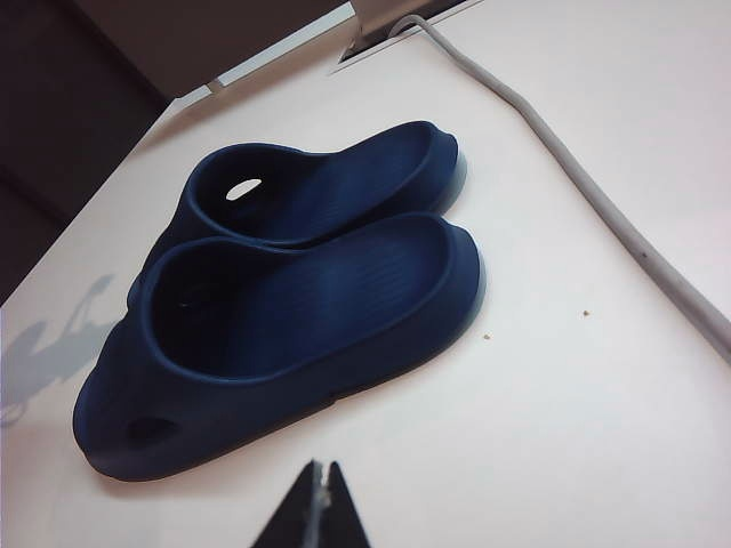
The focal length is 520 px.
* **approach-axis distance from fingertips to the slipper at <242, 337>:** 17 centimetres.
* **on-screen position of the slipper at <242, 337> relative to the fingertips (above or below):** Above.
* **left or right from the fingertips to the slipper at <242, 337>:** Left.
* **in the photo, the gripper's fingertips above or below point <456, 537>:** Above.
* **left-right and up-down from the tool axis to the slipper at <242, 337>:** Left: 7 centimetres; down: 10 centimetres.
